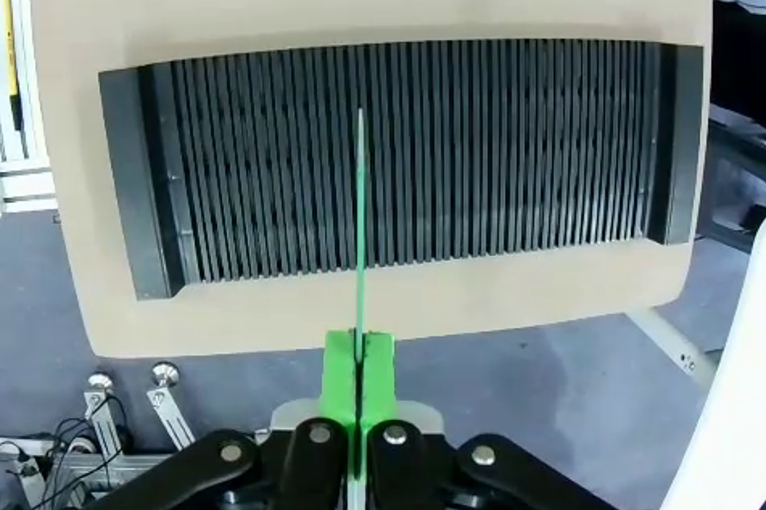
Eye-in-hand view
Side to side, the width of the slotted rack is about 0.177 metres.
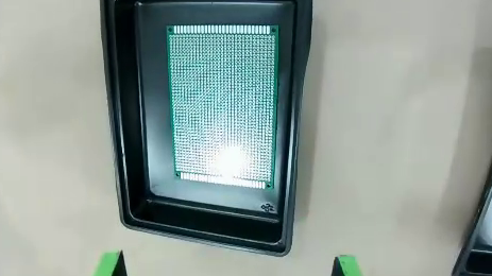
Side to side, the width of the BCB is about 0.078 metres.
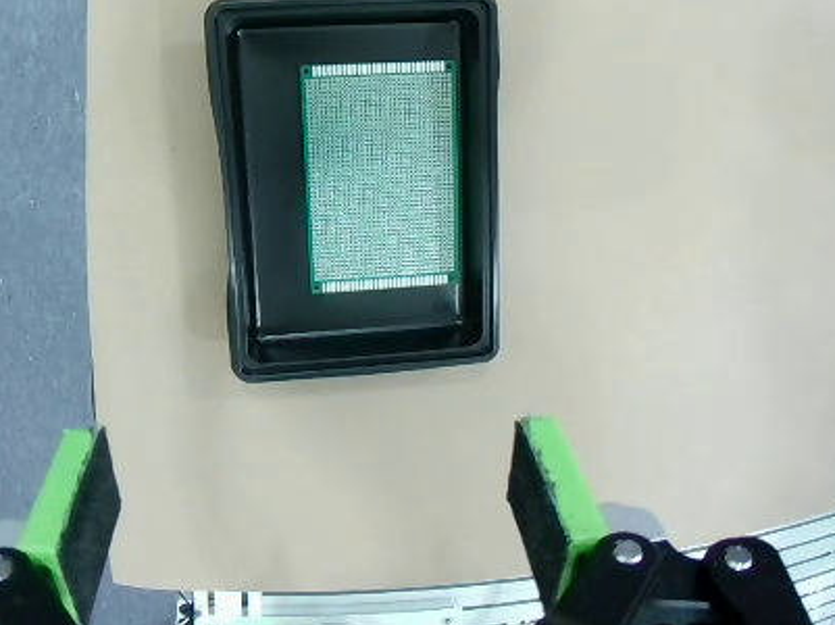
Side to side, the width of the green board is about 0.079 metres.
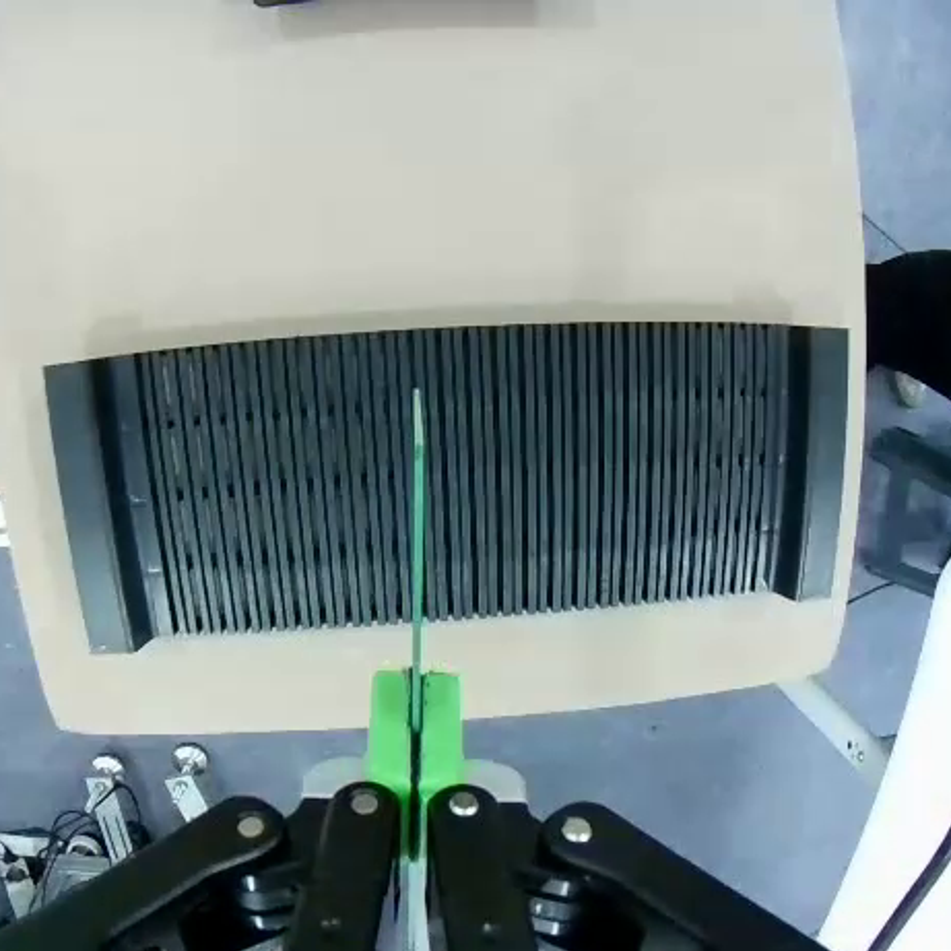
Side to side, the width of the black slotted rack is about 0.177 metres.
